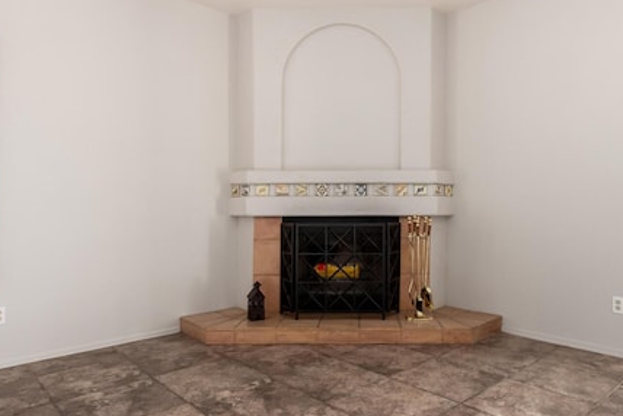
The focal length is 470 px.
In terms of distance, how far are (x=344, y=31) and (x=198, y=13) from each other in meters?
1.20

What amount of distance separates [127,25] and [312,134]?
1613 mm

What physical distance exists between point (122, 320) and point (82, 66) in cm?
182

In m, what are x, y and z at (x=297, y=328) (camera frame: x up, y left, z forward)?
(-0.86, 0.10, 3.41)

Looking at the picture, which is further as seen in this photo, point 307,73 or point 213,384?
point 307,73

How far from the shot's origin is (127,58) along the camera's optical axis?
3.40m

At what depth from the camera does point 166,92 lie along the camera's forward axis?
3.62 meters

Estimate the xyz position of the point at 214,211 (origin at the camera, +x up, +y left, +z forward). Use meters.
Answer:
(-0.03, 0.81, 3.94)

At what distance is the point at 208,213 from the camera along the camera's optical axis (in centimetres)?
390

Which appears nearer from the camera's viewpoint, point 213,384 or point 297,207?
point 213,384

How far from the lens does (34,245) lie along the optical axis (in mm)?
3012

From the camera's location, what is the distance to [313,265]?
12.0 feet

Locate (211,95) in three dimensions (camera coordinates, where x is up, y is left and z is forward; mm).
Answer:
(946, 833, 3907)

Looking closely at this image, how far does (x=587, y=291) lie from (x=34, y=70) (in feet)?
12.9

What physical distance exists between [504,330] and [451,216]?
3.24 feet

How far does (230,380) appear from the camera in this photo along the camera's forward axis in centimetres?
267

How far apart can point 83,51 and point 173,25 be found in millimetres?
753

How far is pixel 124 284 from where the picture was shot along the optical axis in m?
3.43

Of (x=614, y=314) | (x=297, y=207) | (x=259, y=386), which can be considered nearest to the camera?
(x=259, y=386)

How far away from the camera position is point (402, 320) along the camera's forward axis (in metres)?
3.55

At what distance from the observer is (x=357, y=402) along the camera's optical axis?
237 centimetres

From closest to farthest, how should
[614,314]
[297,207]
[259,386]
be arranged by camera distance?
[259,386]
[614,314]
[297,207]
